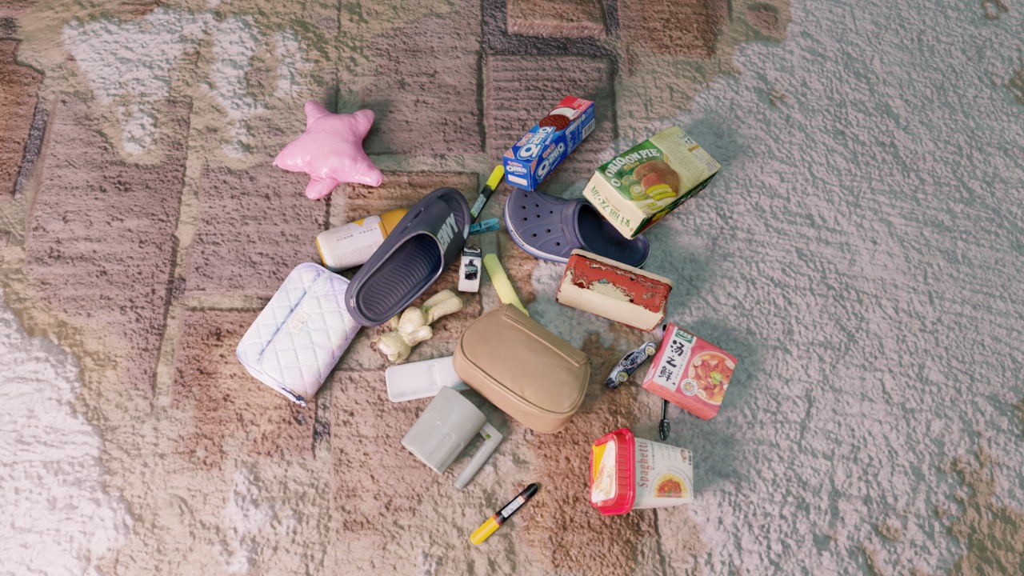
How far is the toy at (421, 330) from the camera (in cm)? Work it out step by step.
Endpoints: (381, 355), (452, 292)
Real size ≈ 14.8 cm
Apparent size = √((452 − 381)² + (355 − 292)²) = 95 px
Focal length ≈ 730 px
Depth = focal length × real size / apparent size = 730 × 14.8 / 95 = 113.7 cm
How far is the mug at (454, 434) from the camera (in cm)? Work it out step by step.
Endpoints: (422, 412), (486, 462)
Real size ≈ 11.8 cm
Apparent size = √((486 − 422)² + (462 − 412)²) = 81 px
Depth = focal length × real size / apparent size = 730 × 11.8 / 81 = 106.3 cm
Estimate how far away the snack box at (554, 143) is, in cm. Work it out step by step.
Endpoints: (590, 100), (507, 183)
Real size ≈ 19.7 cm
Apparent size = √((590 − 507)² + (183 − 100)²) = 117 px
Depth = focal length × real size / apparent size = 730 × 19.7 / 117 = 122.9 cm
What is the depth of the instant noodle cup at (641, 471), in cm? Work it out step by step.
Endpoints: (589, 471), (693, 471)
Real size ≈ 14.9 cm
Apparent size = 693 − 589 = 104 px
Depth = focal length × real size / apparent size = 730 × 14.9 / 104 = 104.6 cm
